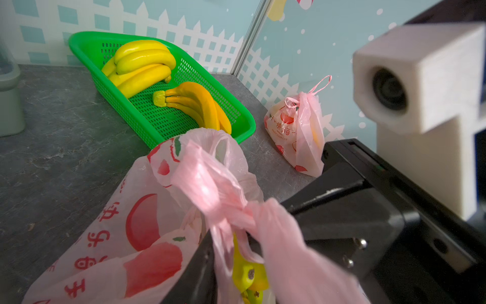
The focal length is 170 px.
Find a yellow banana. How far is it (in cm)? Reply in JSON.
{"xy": [145, 57], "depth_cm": 38.8}
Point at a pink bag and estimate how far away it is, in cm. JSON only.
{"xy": [294, 127], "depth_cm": 53.1}
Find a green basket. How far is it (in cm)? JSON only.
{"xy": [171, 124], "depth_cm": 43.4}
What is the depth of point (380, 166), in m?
0.116
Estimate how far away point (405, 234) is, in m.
0.087
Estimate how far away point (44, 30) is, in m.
0.366
